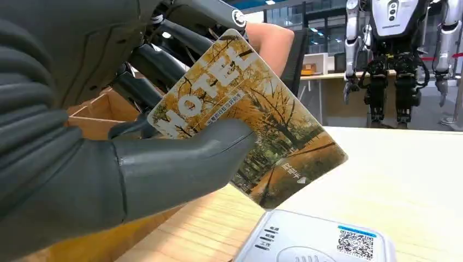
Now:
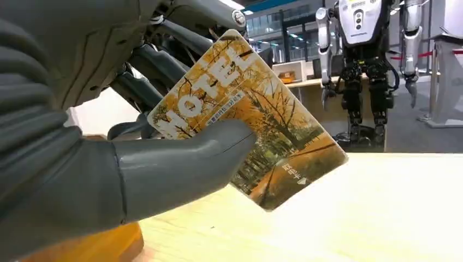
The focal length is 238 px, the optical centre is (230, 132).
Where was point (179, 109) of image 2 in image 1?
moved
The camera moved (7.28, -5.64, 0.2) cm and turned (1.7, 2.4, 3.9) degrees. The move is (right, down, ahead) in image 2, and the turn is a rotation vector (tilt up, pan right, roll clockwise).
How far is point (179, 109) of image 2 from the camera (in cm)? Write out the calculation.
In image 1: it moved, so can't triangulate
Depth ~ 12.6 cm
